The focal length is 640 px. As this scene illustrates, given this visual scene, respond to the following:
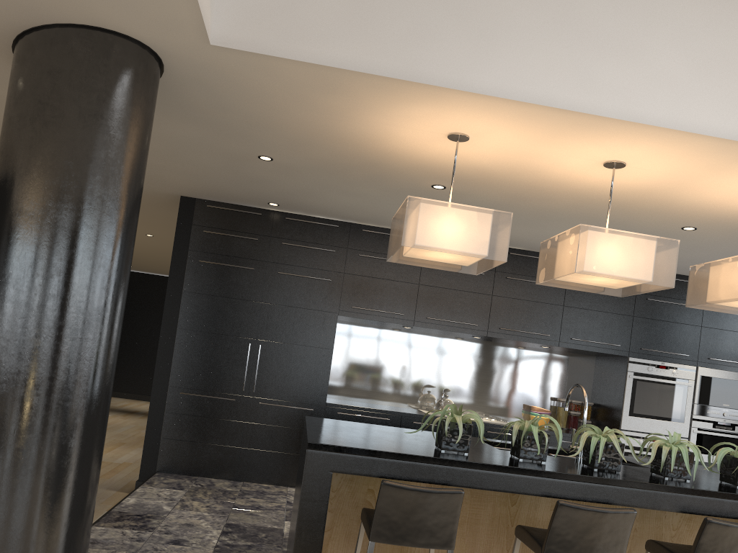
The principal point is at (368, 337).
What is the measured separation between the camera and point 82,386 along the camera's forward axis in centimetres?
279

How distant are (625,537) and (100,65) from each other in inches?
123

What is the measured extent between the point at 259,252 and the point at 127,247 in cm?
293

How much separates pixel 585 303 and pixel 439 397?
1.75 m

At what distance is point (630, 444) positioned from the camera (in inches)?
126

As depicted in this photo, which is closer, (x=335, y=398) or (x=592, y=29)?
(x=592, y=29)

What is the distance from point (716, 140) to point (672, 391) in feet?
12.3

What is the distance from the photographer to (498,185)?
424 cm

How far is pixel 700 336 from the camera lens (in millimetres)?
6299

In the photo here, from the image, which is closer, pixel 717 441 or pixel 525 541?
pixel 525 541

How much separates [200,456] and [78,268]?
3.30 metres

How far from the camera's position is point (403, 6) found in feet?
9.47

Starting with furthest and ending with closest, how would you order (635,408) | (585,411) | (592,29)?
(635,408)
(585,411)
(592,29)

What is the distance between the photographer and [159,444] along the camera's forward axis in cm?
573

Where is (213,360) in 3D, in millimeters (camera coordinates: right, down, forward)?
(-1411, 209, 5780)

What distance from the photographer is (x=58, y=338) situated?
273 cm

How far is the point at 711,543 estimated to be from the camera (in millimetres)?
2877

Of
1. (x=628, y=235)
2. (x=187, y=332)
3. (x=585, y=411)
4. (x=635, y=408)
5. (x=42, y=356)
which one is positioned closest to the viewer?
(x=42, y=356)

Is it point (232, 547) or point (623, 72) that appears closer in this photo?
point (623, 72)

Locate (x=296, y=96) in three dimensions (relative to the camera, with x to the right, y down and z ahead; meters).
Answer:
(-0.37, -1.22, 3.23)

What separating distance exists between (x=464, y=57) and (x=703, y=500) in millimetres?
2332

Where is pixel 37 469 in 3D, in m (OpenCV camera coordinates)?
(-1.41, 0.56, 2.71)

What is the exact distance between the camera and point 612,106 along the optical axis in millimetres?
2984
